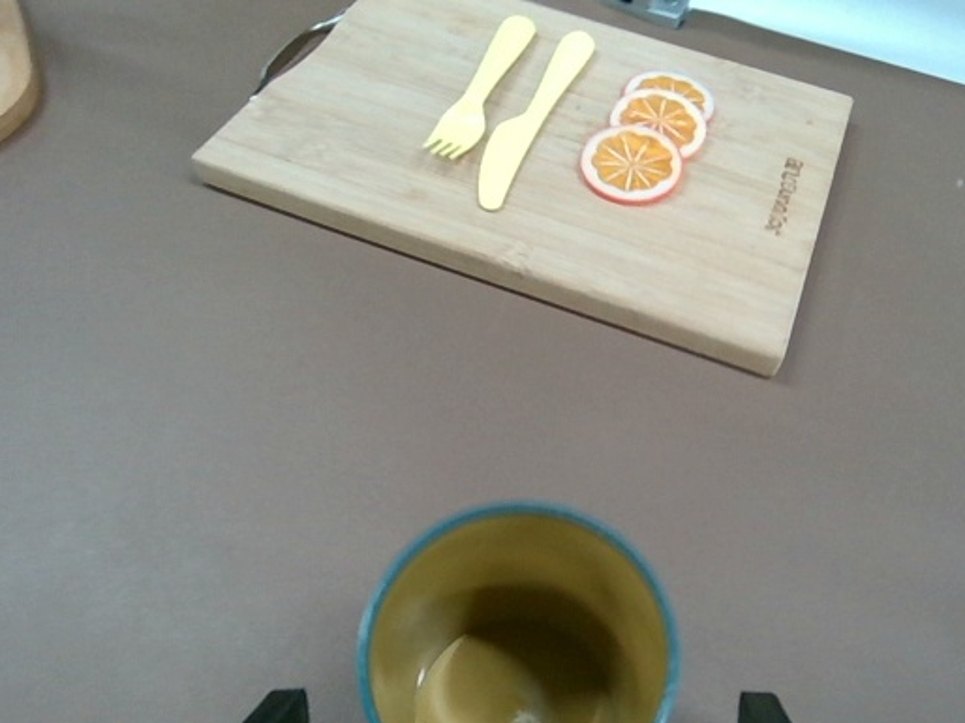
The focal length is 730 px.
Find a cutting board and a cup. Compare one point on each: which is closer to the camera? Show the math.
Cutting board: at (699, 271), depth ≈ 37.4 cm
Cup: at (519, 656), depth ≈ 27.4 cm
Compare the depths: 27.4 < 37.4
Closer to the camera: cup
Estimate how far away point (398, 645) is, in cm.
24.1
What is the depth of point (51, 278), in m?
0.35
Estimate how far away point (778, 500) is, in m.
0.33
